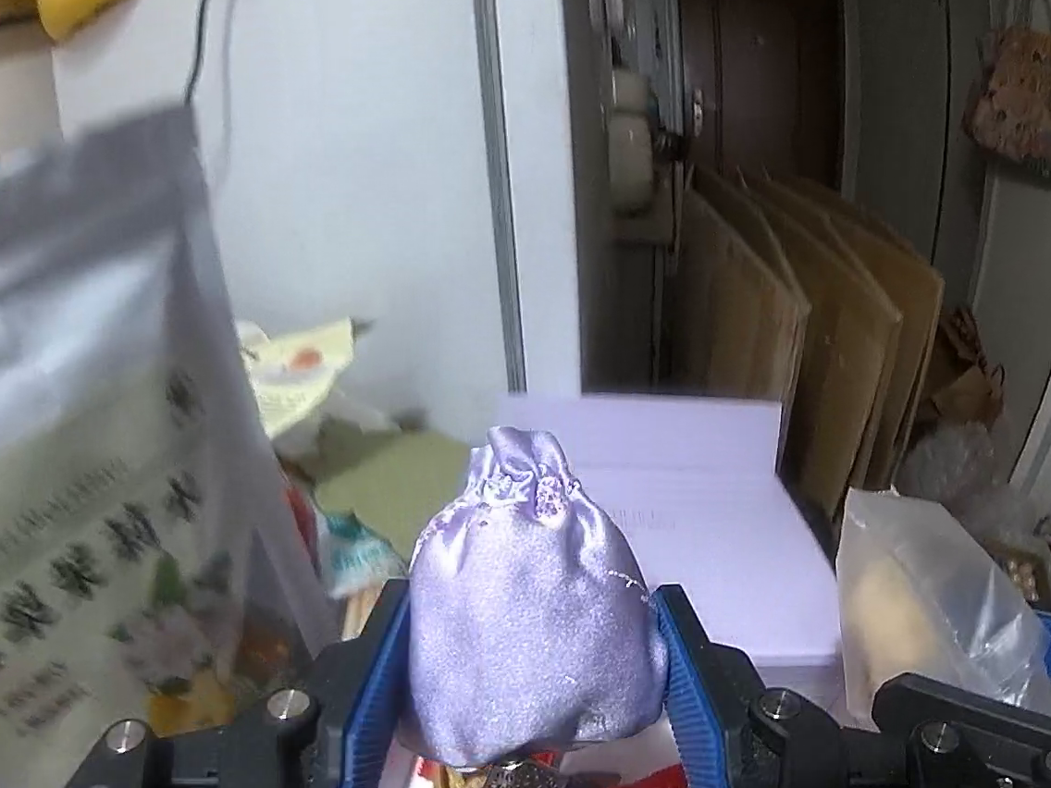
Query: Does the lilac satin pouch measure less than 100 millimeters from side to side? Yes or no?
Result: Yes.
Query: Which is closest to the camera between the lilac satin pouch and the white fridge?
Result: The lilac satin pouch.
